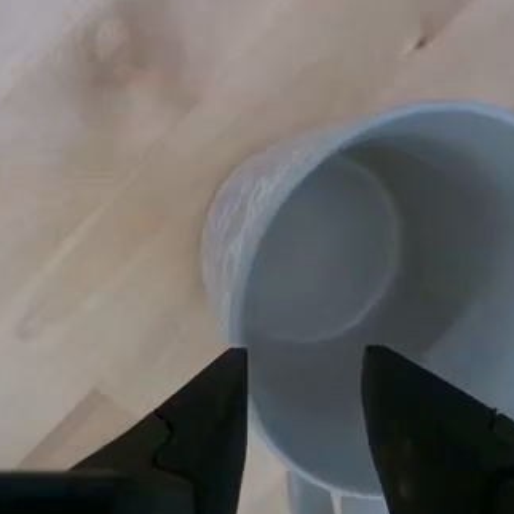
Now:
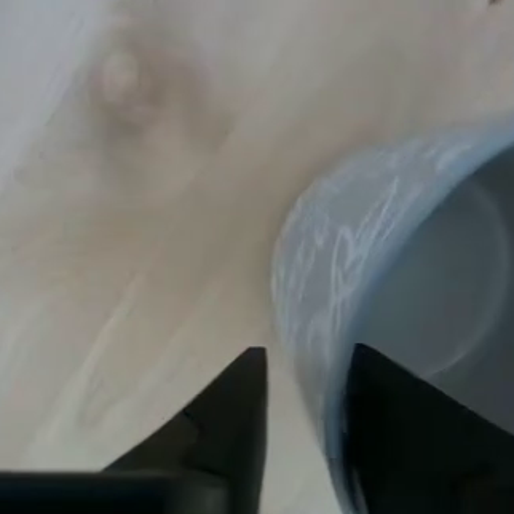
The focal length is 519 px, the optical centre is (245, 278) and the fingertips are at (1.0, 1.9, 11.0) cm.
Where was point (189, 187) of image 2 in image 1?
[153, 142]
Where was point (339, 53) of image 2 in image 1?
[294, 60]
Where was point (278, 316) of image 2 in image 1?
[208, 264]
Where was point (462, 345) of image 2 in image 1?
[367, 301]
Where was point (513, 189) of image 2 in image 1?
[394, 170]
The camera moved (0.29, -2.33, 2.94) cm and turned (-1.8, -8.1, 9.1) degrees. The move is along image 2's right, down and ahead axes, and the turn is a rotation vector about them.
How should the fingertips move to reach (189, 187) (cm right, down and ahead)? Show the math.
In image 1: (153, 142)
Lens distortion: small
With the camera's turn undone = (153, 142) rotated by (1.8, 8.1, -9.1) degrees = (205, 137)
Parallax in y = 137 - 187 = -50 px
Pixels from centre = 137 - 278 = -141 px
Depth = (focal length * move down - pixels from centre * move ahead) / parallax = (519 * (-2.33) - (-141) * 2.94) / (-50) = (-1209.27 - (-414.54)) / (-50) = -794.73 / (-50) = 15.9 cm
Right of the camera = (x - centre x) * depth / focal length = (189 - 245) * 15.9 / 519 = -1.7 cm
Down from the camera = (y - centre y) * depth / focal length = (187 - 278) * 15.9 / 519 = -2.8 cm
Offset = (right, down, depth) - fingertips = (-1.7, -2.8, 15.9) - (1.0, 1.9, 11.0) = (-2.7, -4.7, 4.9) cm
Between the fingers? no
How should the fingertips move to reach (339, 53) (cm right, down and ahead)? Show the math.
In image 1: (294, 60)
Lens distortion: small
With the camera's turn undone = (294, 60) rotated by (1.8, 8.1, -9.1) degrees = (332, 25)
Parallax in y = 25 - 53 = -28 px
Pixels from centre = 25 - 278 = -253 px
Depth = (focal length * move down - pixels from centre * move ahead) / parallax = (519 * (-2.33) - (-253) * 2.94) / (-28) = (-1209.27 - (-743.82)) / (-28) = -465.45 / (-28) = 16.6 cm
Right of the camera = (x - centre x) * depth / focal length = (339 - 245) * 16.6 / 519 = 3.0 cm
Down from the camera = (y - centre y) * depth / focal length = (53 - 278) * 16.6 / 519 = -7.2 cm
Offset = (right, down, depth) - fingertips = (3.0, -7.2, 16.6) - (1.0, 1.9, 11.0) = (2.0, -9.1, 5.6) cm
Between the fingers? no
